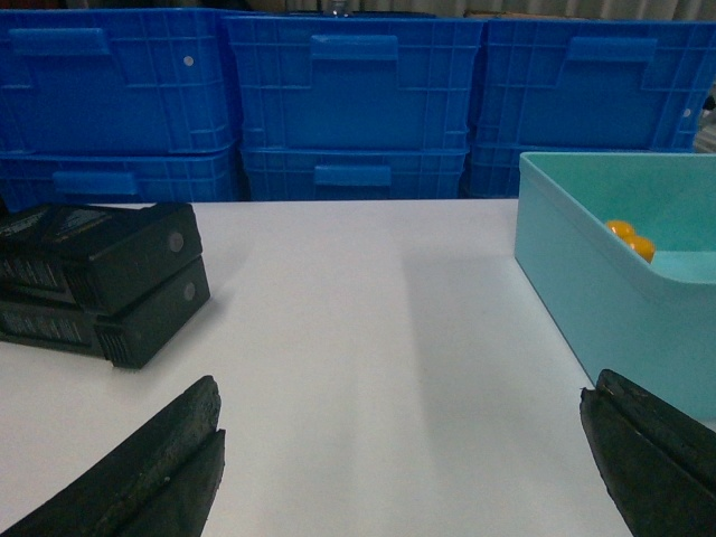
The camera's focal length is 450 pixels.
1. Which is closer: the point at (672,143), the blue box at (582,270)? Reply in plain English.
I'd say the blue box at (582,270).
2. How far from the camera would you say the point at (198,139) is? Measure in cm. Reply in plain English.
Somewhere near 54.4 cm.
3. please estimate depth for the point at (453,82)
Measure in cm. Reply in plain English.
55.6 cm or so.
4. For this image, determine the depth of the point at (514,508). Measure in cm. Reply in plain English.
I'd say 21.8 cm.
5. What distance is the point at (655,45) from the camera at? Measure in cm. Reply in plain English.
About 54.2 cm.
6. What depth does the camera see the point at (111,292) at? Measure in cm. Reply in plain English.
Somewhere near 26.8 cm.
